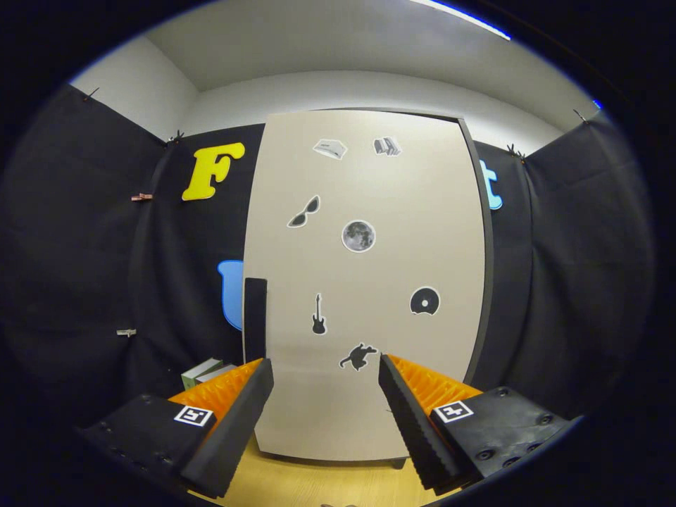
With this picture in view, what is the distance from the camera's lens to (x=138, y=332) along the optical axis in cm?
58.1

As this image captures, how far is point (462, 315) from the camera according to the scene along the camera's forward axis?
0.850 feet

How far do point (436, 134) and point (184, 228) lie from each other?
2.769ft

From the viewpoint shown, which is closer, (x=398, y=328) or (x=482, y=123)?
(x=398, y=328)

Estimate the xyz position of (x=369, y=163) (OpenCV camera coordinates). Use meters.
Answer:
(0.042, -0.135, 0.281)

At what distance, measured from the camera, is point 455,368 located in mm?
249

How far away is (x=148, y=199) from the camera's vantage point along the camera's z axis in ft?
2.34

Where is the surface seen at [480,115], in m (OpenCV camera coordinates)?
(0.843, -0.927, 0.909)

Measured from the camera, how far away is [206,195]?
2.417 feet

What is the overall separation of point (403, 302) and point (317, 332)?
10.9cm

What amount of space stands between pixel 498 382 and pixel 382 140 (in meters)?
1.08

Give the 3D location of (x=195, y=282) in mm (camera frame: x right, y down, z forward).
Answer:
(-490, 112, 683)

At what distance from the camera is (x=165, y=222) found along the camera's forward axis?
71.3cm

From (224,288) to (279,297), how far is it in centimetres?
50.3

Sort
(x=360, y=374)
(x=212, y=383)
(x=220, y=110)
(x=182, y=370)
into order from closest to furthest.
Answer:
1. (x=212, y=383)
2. (x=360, y=374)
3. (x=182, y=370)
4. (x=220, y=110)

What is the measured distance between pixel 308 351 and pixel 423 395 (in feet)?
0.63

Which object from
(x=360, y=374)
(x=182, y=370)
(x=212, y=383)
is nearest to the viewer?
(x=212, y=383)

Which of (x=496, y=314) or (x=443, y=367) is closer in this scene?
(x=443, y=367)

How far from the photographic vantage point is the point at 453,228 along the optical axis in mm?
273

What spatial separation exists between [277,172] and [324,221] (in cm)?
10.0

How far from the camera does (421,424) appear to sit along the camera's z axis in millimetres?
61

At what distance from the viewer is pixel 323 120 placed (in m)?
0.29

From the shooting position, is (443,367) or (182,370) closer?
(443,367)
